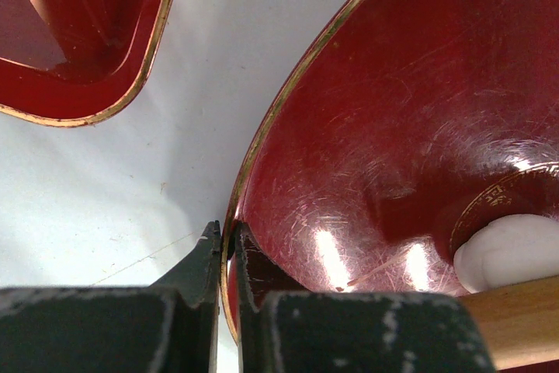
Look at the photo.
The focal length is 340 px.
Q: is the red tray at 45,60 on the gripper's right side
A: no
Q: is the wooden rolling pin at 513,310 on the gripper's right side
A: yes
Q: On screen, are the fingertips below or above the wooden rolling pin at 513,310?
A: above
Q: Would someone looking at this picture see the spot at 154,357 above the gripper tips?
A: no
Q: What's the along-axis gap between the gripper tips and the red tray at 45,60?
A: approximately 0.9 in
